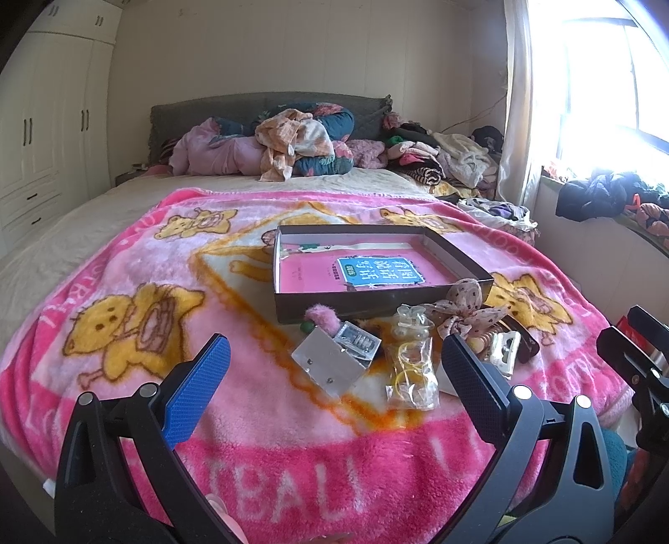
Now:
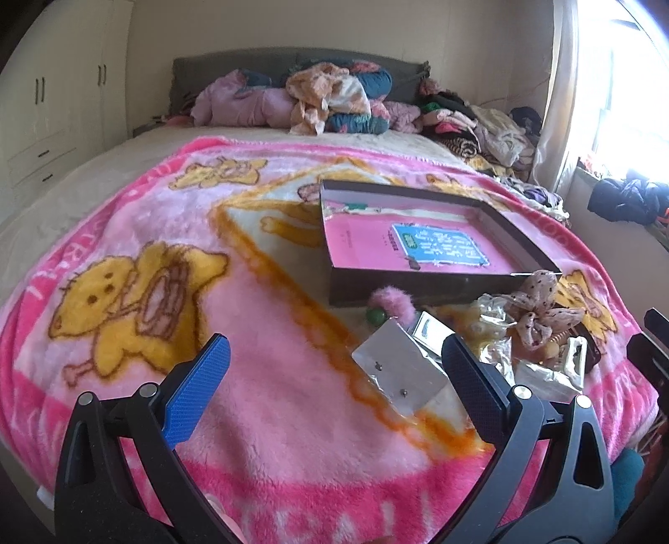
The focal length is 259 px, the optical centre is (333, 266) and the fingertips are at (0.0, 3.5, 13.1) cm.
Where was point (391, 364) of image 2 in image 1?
[319, 359]
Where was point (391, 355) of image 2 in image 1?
[320, 354]
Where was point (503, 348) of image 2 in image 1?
[423, 347]
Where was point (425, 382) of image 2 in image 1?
[347, 372]
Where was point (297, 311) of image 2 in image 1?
[254, 329]
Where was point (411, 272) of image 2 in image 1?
[342, 292]
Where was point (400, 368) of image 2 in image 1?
[326, 362]
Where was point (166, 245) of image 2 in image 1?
[156, 286]
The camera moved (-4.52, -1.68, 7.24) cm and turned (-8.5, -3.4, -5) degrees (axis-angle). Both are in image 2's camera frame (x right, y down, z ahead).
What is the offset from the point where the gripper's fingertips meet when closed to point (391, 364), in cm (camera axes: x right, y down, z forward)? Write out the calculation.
Same point in image 1: (319, 359)
Lens distortion: too large to triangulate
Depth ≈ 16.7 cm
Right of the camera ≈ 4.0 cm
Down from the camera ≈ 6.8 cm
From the fingertips = (right, down, depth) − fingertips = (4.0, 6.8, 16.7) − (0.0, 3.5, 13.1) = (4.0, 3.3, 3.6) cm
Between the fingers? no
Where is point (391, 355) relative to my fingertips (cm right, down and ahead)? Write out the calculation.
Same point in image 1: (320, 354)
Lens distortion: too large to triangulate
Depth ≈ 16.9 cm
Right of the camera ≈ 4.0 cm
Down from the camera ≈ 6.2 cm
From the fingertips = (right, down, depth) − fingertips = (4.0, 6.2, 16.9) − (0.0, 3.5, 13.1) = (4.0, 2.7, 3.8) cm
Between the fingers? no
